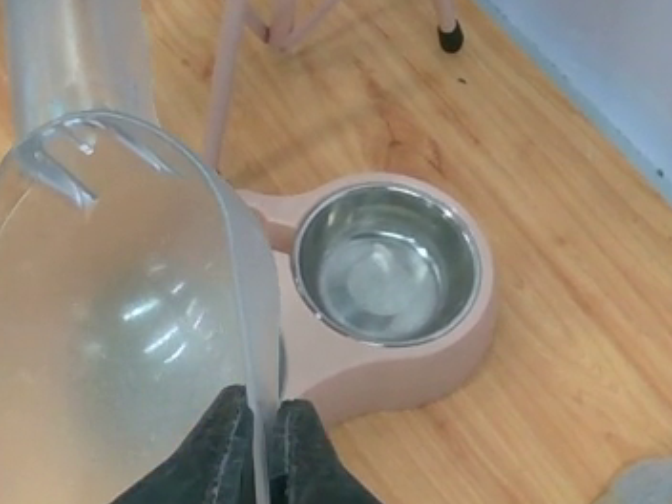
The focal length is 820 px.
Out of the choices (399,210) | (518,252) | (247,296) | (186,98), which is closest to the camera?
(247,296)

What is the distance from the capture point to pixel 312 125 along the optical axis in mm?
641

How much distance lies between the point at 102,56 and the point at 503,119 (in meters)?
0.544

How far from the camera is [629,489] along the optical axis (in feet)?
1.544

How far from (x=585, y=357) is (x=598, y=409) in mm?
37

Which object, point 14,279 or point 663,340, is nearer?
point 14,279

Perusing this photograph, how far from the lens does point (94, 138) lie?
149 mm

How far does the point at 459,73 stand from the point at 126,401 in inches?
22.65

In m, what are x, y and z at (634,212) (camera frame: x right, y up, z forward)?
(0.225, 0.028, 0.632)

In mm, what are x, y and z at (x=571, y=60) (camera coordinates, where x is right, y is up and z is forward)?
(193, 157, 696)

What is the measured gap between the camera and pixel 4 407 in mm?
155

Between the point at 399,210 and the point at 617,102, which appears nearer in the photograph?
the point at 399,210

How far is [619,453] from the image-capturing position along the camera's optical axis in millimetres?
526

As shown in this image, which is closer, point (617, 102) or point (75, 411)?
point (75, 411)

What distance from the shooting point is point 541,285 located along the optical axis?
0.588m

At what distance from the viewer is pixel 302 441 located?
0.115 metres

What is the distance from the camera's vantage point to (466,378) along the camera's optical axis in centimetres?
54.0

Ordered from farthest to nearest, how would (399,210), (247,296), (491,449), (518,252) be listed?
(518,252), (399,210), (491,449), (247,296)

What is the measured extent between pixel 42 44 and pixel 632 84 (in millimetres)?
583

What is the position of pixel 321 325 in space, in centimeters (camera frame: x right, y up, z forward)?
(-0.9, -4.5, 49.3)

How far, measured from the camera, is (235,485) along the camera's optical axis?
98 millimetres

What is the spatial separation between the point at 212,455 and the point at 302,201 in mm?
433

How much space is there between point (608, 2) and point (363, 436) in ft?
1.254
